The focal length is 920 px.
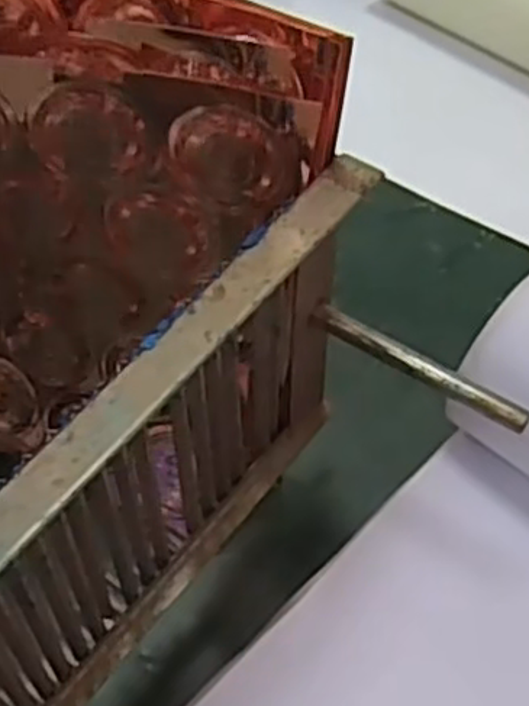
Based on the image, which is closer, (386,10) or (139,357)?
(139,357)

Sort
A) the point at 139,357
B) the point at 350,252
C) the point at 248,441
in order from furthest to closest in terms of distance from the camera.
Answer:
the point at 350,252
the point at 248,441
the point at 139,357

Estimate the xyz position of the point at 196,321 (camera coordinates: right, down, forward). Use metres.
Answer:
(-0.027, -0.013, 0.365)

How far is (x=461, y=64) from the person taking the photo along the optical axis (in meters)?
0.891

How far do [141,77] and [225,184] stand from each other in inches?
2.43

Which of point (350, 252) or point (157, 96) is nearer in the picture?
point (157, 96)

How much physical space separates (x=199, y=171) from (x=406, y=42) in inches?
21.76

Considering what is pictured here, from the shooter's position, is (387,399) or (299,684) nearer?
(299,684)

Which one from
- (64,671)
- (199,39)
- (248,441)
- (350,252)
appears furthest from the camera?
(350,252)

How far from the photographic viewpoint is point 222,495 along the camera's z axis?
52.6cm

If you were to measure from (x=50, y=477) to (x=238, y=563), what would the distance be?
0.890 feet

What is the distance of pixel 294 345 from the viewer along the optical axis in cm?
49.1

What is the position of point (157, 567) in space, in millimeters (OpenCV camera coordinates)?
(-58, 117, 496)

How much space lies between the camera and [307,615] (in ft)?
1.619

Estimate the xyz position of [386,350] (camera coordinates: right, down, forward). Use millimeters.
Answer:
(63, -1, 480)

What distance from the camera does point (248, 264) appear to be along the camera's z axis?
387 mm

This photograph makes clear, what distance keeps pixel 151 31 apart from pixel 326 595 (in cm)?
30.1

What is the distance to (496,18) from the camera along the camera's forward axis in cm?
85.3

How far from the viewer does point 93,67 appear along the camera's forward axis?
421mm

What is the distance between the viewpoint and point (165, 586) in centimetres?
49.9

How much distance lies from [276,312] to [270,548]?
0.185 meters

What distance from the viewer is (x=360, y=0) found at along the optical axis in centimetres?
96.7

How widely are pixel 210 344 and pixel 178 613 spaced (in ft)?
0.802
